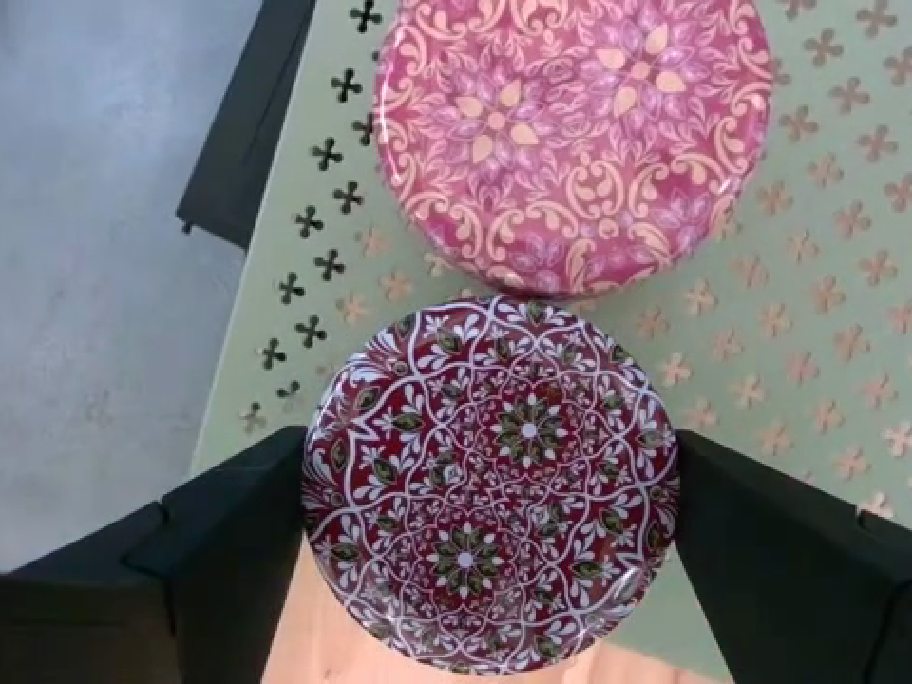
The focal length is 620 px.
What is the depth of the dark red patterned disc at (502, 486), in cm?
9.3
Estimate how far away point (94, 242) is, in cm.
119.2
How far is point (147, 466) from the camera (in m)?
1.183
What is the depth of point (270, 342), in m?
0.142
